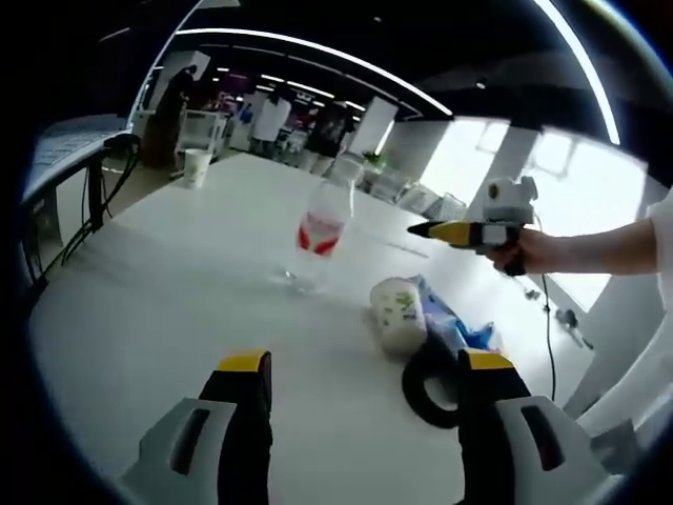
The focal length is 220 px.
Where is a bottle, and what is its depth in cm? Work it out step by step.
Pixel: (328, 215)
Edge pixels: (303, 215), (343, 230)
Size in the image = sqrt((343 - 303)^2 + (230 - 215)^2) = 43 px
Actual size ≈ 4.9 cm
Depth = focal length * actual size / size in the image = 220 * 4.9 / 43 = 25.1 cm
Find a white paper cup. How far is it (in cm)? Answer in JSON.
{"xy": [197, 158], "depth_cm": 36.1}
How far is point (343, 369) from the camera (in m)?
0.213
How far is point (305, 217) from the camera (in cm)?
25.1
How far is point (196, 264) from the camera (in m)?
0.235
